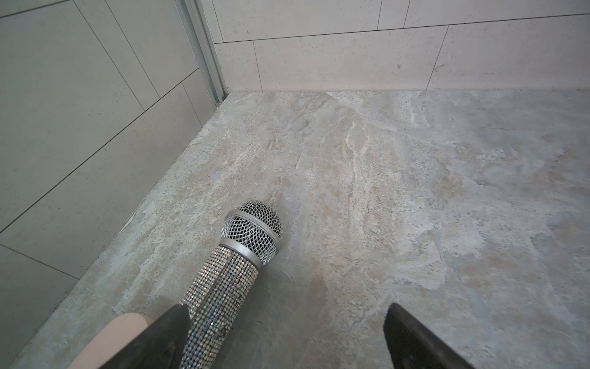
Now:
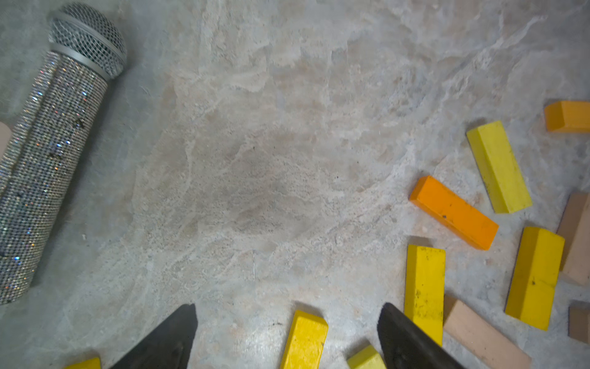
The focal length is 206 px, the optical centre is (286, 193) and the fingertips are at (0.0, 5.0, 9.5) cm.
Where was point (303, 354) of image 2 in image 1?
out of view
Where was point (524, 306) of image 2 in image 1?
out of view
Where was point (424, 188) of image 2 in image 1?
out of view
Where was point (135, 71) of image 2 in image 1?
[281, 255]
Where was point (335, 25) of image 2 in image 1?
[516, 207]
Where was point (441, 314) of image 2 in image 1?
out of view
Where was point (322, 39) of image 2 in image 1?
[506, 222]
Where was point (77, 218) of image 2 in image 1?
out of view
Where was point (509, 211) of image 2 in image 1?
out of view
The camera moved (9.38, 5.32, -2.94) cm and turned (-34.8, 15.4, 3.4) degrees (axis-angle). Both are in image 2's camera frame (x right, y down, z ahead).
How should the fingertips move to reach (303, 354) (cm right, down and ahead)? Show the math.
In image 1: out of view, so can't triangulate
Depth ≈ 17.5 cm
Right of the camera ≈ 1.4 cm
Down from the camera ≈ 12.8 cm
From the fingertips = (right, down, depth) - fingertips = (1.4, 12.8, 17.5) - (0.0, 5.0, 9.5) = (1.4, 7.8, 8.0) cm
Would the fingertips close on that exact spot? no
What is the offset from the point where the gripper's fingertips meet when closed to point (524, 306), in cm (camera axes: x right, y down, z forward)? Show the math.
In image 1: out of view, so can't triangulate
Depth ≈ 19.6 cm
Right of the camera ≈ 22.8 cm
Down from the camera ≈ 10.0 cm
From the fingertips = (right, down, depth) - fingertips = (22.8, 10.0, 19.6) - (0.0, 5.0, 9.5) = (22.8, 5.0, 10.1) cm
Would the fingertips close on that exact spot? no
